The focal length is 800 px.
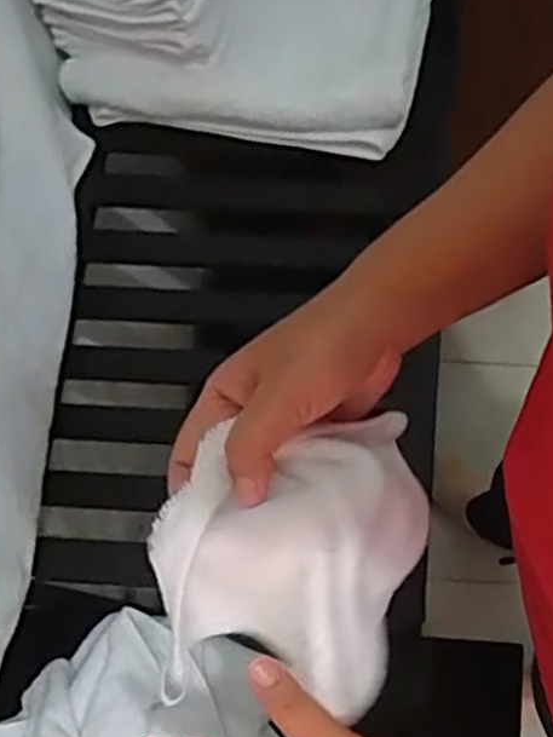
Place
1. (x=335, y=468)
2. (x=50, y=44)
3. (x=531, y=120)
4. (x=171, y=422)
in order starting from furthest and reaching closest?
1. (x=50, y=44)
2. (x=171, y=422)
3. (x=531, y=120)
4. (x=335, y=468)

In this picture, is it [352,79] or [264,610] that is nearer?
[264,610]

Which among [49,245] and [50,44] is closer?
[49,245]

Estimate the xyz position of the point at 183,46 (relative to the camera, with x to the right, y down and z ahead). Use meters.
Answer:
(-0.078, -0.288, 0.849)

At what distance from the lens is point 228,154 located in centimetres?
90.9

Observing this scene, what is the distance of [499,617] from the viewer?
48.21 inches

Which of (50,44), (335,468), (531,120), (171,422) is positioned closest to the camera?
(335,468)

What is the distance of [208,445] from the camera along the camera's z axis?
365 mm

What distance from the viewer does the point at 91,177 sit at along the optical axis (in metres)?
0.91

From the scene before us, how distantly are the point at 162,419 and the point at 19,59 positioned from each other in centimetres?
31.3

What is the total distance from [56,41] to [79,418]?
0.37 metres

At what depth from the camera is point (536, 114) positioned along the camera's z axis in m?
0.41

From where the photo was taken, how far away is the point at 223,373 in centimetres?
38.5

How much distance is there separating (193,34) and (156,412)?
1.150ft

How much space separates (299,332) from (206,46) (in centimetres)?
55.2

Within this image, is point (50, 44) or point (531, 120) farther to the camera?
point (50, 44)

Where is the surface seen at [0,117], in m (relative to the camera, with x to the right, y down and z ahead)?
(-0.210, -0.186, 0.728)

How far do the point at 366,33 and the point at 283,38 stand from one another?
3.16 inches

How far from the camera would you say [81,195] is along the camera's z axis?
902 mm

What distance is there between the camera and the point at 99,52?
0.88 metres

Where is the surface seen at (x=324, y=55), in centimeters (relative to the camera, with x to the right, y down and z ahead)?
(5.5, -29.0, 85.1)

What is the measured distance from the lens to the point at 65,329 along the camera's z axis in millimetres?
785

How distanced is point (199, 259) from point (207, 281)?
0.084ft
